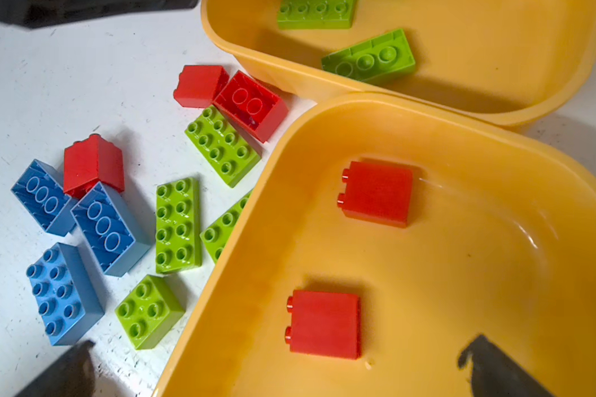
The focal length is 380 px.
Input: Listing them left to right as the camera sees them, which should I name first, the red lego at (324, 332) or the square green brick at (147, 313)?
Output: The square green brick
Input: From the camera's view, would pushing the red lego at (324, 332) on its right side make it slide toward the square green brick at (147, 313)?
Output: Yes
Input: For a person standing where the camera is and facing the same way, which hand, right or left, is nearer to the yellow tray at (512, 259)?
Output: Right
